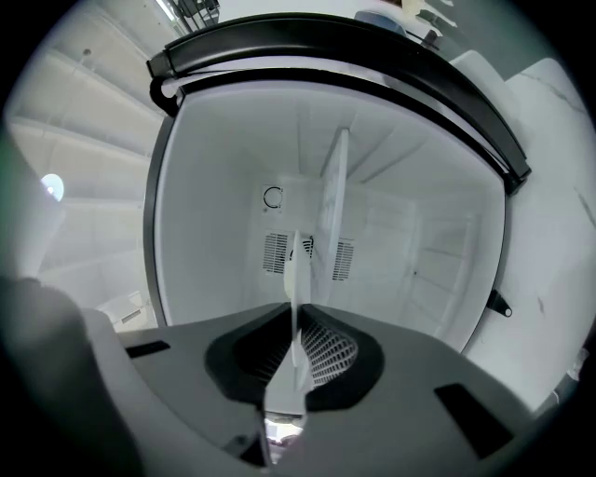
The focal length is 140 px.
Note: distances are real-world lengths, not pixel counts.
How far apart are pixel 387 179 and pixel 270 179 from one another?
0.229 metres

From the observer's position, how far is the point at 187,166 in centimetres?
10.9

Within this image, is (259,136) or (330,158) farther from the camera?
(330,158)

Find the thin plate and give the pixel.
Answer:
(331,205)

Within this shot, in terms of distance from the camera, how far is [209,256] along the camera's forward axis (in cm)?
17.5

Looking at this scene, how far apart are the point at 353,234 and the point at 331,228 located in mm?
191

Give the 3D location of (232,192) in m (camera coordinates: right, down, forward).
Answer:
(-0.107, -0.071, 0.208)

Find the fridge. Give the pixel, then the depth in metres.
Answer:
[214, 186], 0.160 metres

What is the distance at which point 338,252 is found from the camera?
0.308m

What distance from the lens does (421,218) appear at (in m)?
0.279

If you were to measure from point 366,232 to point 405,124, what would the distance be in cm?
23.9

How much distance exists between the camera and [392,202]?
0.290m

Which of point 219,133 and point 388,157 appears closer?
point 219,133

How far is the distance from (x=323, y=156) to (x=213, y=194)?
159 millimetres

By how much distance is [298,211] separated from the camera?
0.293 m

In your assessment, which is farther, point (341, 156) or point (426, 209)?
point (426, 209)

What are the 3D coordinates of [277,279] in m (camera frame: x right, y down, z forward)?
(-0.050, 0.098, 0.311)

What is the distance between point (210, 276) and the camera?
0.179m

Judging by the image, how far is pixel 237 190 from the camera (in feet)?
0.725
